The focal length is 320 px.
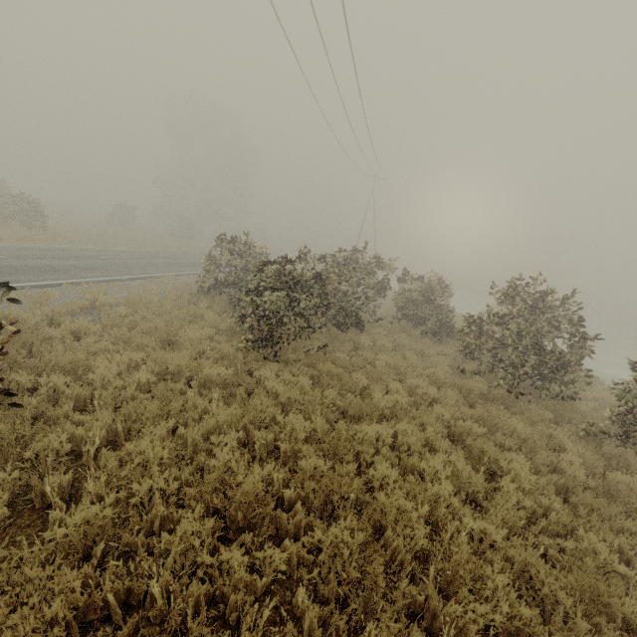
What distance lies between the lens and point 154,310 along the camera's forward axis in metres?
10.1

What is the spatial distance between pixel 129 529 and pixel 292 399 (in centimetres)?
353

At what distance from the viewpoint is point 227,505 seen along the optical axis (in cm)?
397

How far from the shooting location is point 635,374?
754 centimetres

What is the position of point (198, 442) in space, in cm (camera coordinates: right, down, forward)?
(-189, 195, 502)

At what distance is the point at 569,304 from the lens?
9.50m

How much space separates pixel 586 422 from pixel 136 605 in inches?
375

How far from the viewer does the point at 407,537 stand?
4.04m

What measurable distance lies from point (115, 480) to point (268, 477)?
1858 mm

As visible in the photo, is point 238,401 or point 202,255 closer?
point 238,401

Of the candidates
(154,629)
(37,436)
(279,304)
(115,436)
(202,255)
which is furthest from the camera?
(202,255)

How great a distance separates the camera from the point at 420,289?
1379 centimetres

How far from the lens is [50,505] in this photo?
3.82 meters

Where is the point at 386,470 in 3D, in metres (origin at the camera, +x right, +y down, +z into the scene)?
(1.09, 2.43, 5.11)

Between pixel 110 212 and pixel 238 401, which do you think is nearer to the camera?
pixel 238 401

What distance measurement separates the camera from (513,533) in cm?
472

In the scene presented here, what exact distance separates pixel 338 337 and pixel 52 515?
28.6ft

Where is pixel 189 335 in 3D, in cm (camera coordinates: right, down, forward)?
(-351, 47, 868)

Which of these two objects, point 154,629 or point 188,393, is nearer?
point 154,629

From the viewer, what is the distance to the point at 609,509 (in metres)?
5.36

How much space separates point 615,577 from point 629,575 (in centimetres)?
31

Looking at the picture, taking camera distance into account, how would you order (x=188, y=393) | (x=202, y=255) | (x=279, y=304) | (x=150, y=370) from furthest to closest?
(x=202, y=255) > (x=279, y=304) > (x=150, y=370) > (x=188, y=393)

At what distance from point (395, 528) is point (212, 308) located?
1053 centimetres
